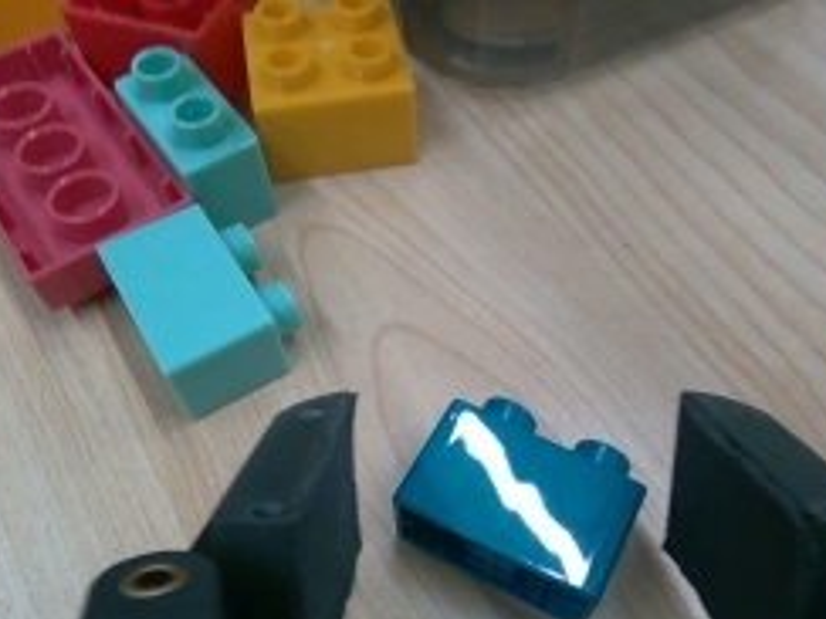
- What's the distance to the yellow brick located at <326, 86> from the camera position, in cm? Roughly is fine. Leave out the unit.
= 14
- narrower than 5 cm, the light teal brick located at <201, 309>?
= yes
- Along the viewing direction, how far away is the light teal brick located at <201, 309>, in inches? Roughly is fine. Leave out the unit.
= 5
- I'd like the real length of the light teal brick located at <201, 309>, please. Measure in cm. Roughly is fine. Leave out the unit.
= 3
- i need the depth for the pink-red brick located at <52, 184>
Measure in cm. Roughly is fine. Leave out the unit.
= 14
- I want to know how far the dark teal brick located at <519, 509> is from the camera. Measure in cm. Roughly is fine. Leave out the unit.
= 9
